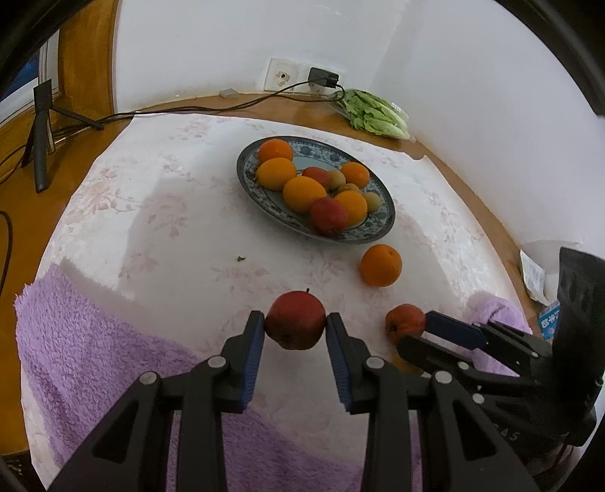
1. Laying a cloth over one half of the frame, left or right, which half leaves the red apple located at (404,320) covered?
right
2. If the photo were flipped horizontally, which side would the red apple be on, right or left?
left
3. If the only one of the orange located at (381,265) and the reddish fruit located at (295,321) left unmoved is the one nearest the lens, is the orange located at (381,265) left unmoved?
no
